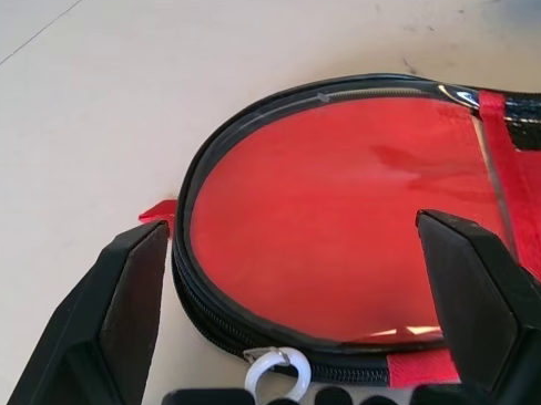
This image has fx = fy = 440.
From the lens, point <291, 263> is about 20 cm away.
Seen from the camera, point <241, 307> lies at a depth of 20 cm.
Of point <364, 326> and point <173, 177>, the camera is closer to point <364, 326>.
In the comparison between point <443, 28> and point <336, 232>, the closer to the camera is point <336, 232>.
